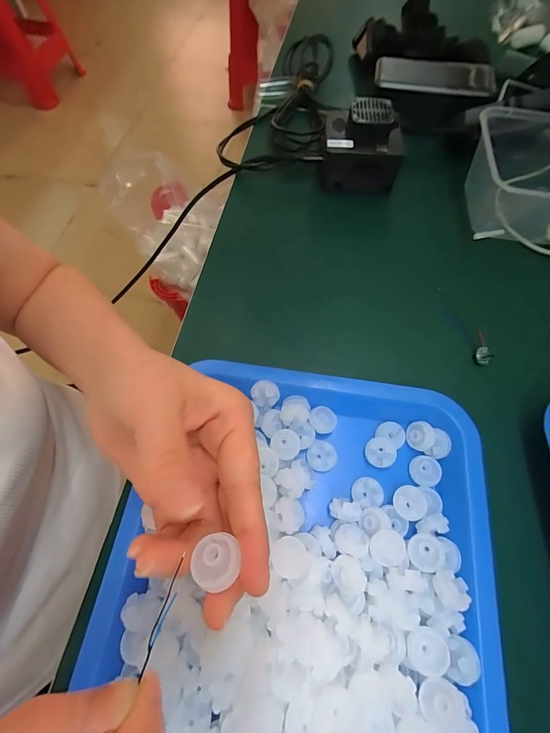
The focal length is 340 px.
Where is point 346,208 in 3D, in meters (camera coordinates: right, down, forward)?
(0.079, -0.175, 0.381)

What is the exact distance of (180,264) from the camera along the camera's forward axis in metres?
0.699

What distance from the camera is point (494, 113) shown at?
307 mm

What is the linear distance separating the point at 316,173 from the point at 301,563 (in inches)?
14.01

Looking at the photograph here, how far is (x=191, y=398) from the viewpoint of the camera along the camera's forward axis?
169mm

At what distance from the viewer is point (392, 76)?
0.360m

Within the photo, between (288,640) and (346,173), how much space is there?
0.383 m

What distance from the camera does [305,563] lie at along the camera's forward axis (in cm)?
20.0

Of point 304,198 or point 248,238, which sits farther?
point 248,238

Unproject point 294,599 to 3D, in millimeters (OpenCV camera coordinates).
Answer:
(10, 126, 186)

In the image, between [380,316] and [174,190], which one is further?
[174,190]

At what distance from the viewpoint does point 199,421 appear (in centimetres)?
16.6

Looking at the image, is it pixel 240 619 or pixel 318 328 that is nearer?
pixel 240 619

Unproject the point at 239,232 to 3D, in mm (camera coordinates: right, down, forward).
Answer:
(-44, -167, 428)

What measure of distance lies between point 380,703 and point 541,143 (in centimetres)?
47.5

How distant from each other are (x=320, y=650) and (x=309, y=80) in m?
0.554

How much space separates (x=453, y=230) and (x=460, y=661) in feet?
1.275

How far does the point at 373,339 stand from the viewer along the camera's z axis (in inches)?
19.83

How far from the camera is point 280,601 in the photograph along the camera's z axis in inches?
7.27

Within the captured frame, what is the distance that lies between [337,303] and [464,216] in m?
0.176

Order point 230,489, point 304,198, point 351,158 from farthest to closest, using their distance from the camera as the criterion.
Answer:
point 304,198 → point 351,158 → point 230,489

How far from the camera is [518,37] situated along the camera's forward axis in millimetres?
459

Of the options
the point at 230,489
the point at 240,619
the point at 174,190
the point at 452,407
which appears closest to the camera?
the point at 230,489
